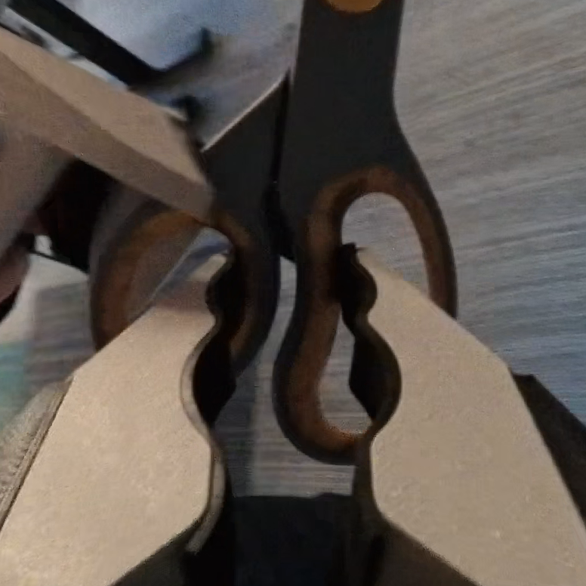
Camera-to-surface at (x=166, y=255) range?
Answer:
~0.151 metres
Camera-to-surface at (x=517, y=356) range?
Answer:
~0.994 metres
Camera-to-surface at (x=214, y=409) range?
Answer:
~0.107 metres
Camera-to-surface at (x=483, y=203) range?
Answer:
~1.102 metres
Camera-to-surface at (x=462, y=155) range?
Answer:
~1.152 metres
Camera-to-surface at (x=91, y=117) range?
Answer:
~0.118 metres
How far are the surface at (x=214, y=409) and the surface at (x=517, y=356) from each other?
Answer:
~0.970 metres
